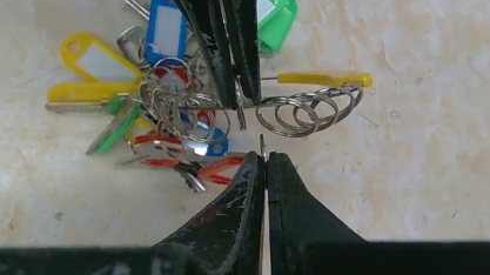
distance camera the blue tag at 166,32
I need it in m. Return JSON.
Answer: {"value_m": 0.267}
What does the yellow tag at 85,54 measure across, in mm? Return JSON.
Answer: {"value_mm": 21}
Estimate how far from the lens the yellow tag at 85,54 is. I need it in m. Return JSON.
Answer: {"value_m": 0.251}
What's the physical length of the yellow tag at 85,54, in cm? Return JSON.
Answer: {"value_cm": 3.7}
